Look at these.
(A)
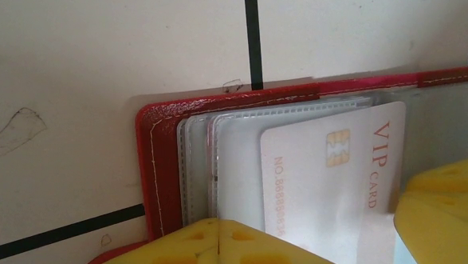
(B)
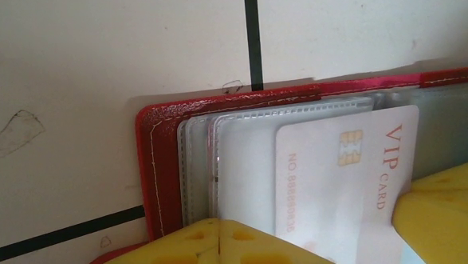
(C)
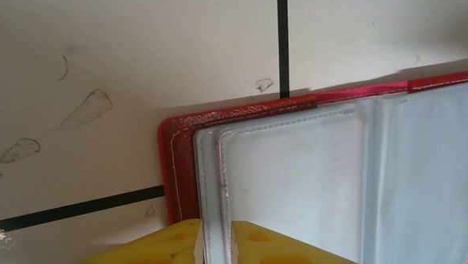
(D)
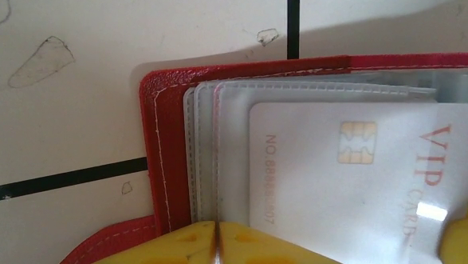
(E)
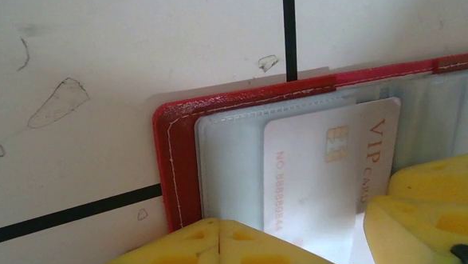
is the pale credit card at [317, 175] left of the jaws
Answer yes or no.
no
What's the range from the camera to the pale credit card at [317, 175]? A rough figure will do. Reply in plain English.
The z-distance from the camera to the pale credit card at [317, 175] is 4 inches.
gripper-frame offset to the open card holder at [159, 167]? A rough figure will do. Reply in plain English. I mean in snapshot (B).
Along the gripper's own axes, the open card holder at [159, 167] is offset from the fingertips by 1 inch left, 1 inch up and 0 inches forward.
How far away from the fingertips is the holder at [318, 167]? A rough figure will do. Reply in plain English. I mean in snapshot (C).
From the end effector fingertips to the holder at [318, 167] it is 2 inches.
